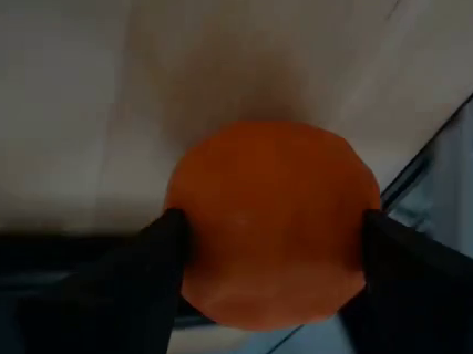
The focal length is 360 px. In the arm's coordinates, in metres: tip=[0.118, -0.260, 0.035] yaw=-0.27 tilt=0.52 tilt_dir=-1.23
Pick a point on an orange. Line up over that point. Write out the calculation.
Orange: at (269, 221)
Going straight down, the gripper lands at: (273, 226)
Error right in the picture ≈ -0.004 m
Error up in the picture ≈ 0.012 m
Picture right, in the arm's axes = (cos(yaw), sin(yaw)) = (cos(-0.27), sin(-0.27)) = (0.964, -0.267)
Picture up, in the arm's axes = (-sin(yaw), cos(yaw)) = (0.267, 0.964)
Move = error right · picture right + error up · picture up = -0.004 · (0.964, -0.267) + 0.012 · (0.267, 0.964) = (-0.001, 0.013) m
New position = tip + move = (0.118, -0.260) + (-0.001, 0.013) = (0.117, -0.247) m
Length of the move = √((-0.001)² + 0.013²) = 0.013 m
Already lined up (within 0.02 m)? 0.013 < 0.02, so yes
